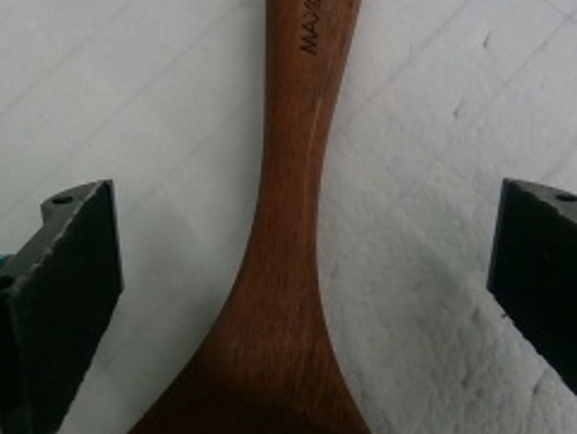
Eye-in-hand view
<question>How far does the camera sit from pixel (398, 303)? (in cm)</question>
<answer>10.8 centimeters</answer>
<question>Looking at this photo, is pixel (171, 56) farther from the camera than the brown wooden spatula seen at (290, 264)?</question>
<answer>yes</answer>
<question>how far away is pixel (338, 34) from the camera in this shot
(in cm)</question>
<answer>9.2 centimeters</answer>
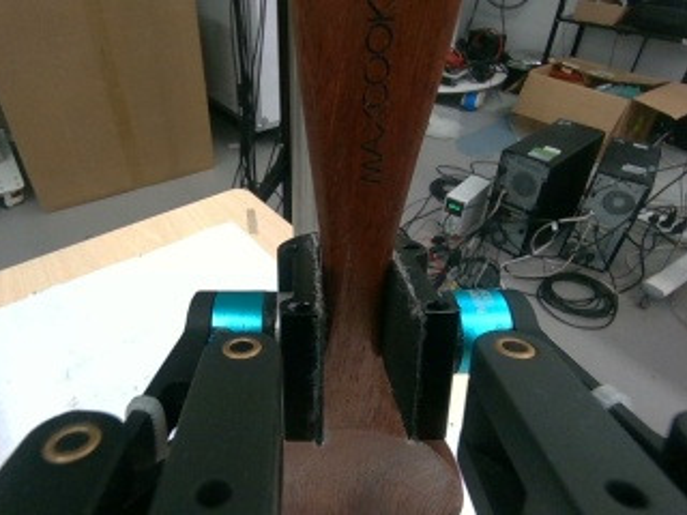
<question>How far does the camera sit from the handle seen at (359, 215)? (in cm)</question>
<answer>8.0 centimeters</answer>
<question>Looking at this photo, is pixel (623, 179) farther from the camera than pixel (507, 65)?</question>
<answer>no</answer>
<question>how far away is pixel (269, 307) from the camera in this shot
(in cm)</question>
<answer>8.4 centimeters</answer>
